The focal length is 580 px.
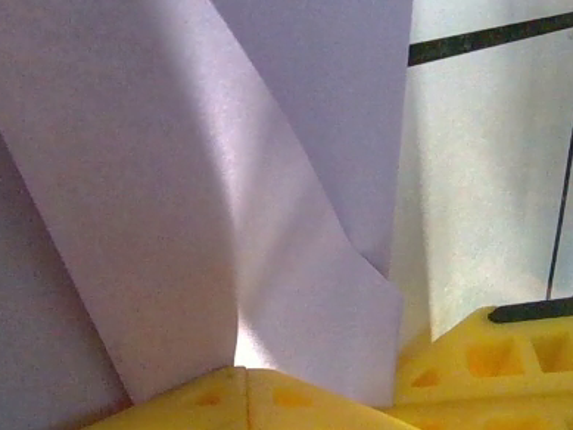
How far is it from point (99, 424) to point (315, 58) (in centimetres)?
5.9

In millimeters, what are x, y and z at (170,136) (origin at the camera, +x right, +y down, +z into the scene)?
(-14, -10, 71)

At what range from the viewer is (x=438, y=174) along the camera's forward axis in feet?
0.410

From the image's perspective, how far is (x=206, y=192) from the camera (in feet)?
0.252

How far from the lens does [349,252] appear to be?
108 millimetres

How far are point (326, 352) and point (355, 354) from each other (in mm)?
10

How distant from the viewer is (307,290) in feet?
0.330

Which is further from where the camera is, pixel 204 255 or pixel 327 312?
pixel 327 312

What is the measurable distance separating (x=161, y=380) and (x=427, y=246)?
7.0cm

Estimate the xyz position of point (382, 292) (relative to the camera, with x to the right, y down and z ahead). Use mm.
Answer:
(19, 15, 120)

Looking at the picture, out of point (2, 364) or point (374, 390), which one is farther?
point (374, 390)

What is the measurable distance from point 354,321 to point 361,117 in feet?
0.130

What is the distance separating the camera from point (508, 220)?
0.159 meters

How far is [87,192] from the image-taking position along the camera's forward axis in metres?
0.066

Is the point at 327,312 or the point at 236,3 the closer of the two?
the point at 236,3

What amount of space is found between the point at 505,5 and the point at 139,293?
10.0 cm

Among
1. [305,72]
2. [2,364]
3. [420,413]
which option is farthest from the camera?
[420,413]

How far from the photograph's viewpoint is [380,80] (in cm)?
10.1

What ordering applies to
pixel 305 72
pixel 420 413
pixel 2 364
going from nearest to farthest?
1. pixel 2 364
2. pixel 305 72
3. pixel 420 413

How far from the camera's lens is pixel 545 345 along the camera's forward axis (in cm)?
12.9

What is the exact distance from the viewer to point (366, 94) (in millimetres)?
99

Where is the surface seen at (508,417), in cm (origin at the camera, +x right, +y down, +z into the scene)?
(4.1, 3.7, 11.4)

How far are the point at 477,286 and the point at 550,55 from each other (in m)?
0.061
